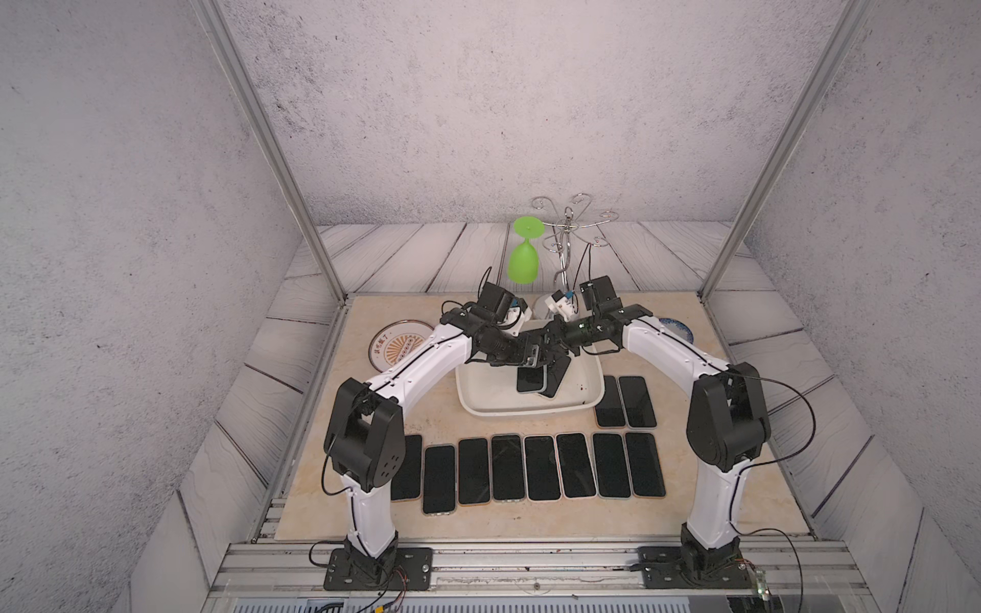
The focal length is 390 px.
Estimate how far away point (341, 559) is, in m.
0.753
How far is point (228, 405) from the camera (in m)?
0.766
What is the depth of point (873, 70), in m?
0.697
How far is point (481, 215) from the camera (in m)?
1.067
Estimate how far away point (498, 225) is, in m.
1.085
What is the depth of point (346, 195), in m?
1.012
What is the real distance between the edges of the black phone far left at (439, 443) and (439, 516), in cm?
15.3
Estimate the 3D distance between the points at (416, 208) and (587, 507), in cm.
84.9
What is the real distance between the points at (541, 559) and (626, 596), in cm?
16.7
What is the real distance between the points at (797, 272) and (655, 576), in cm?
73.3
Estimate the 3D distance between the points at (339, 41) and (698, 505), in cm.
107.4
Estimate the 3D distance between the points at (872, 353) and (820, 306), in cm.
15.0
